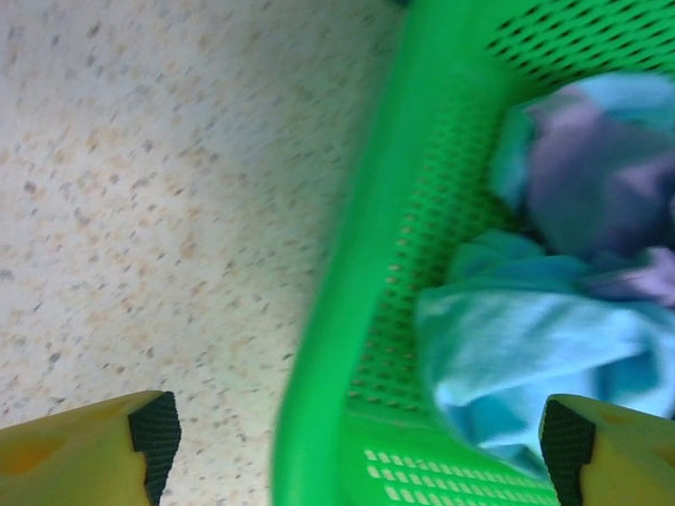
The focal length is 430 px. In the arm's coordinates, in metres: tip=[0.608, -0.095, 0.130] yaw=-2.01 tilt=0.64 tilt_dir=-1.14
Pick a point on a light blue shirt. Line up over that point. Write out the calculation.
Light blue shirt: pixel (539, 350)
Going straight down, the gripper lands at: (328, 392)
Offset right in the picture ≈ 0.085 m
Offset up in the picture ≈ 0.000 m
Picture right, in the arm's axes = (cos(yaw), sin(yaw)) = (cos(-2.01), sin(-2.01)) = (-0.425, -0.905)
Picture up, in the arm's axes = (-sin(yaw), cos(yaw)) = (0.905, -0.425)
Move = offset right * picture right + offset up * picture up = 0.085 * (-0.425, -0.905) + 0.000 * (0.905, -0.425) = (-0.036, -0.077) m
Goal = tip + move = (0.608, -0.095) + (-0.036, -0.077) = (0.572, -0.172) m
Distance to move = sqrt((-0.036)^2 + (-0.077)^2) = 0.085 m
Lined up before moving (within 0.02 m)? 0.085 >= 0.02, so no
